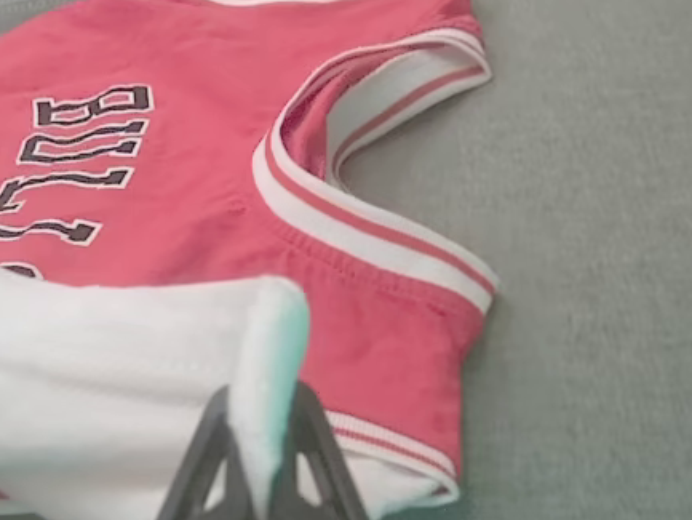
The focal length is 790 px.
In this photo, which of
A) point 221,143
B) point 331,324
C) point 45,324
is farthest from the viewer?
point 221,143

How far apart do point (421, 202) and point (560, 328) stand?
6.8 cm

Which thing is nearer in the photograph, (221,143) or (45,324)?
(45,324)

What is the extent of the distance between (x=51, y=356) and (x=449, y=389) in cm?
10.8

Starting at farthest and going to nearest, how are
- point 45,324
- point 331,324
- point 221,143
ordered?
point 221,143 > point 331,324 > point 45,324

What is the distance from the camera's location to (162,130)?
1.031 feet

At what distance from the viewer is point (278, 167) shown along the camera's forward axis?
25.1 cm

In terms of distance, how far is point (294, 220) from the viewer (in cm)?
23.7

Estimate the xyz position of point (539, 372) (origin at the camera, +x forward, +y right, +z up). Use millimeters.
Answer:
(214, 51, -30)

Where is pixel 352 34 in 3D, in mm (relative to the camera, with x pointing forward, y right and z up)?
(338, 1, 92)

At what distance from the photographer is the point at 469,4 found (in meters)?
0.35

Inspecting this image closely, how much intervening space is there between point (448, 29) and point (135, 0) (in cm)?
15.7

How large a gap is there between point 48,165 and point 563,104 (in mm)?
197

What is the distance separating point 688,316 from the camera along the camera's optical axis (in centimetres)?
22.1

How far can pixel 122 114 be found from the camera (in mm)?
328

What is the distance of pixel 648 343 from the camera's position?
0.22m

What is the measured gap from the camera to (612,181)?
0.861 feet

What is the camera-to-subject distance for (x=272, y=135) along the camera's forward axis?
0.881 feet

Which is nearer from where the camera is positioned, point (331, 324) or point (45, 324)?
point (45, 324)

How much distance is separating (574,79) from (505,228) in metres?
0.09

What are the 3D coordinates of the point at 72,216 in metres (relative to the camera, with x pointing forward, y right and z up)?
(0.281, -0.100, 0.016)

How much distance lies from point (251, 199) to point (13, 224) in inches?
3.77
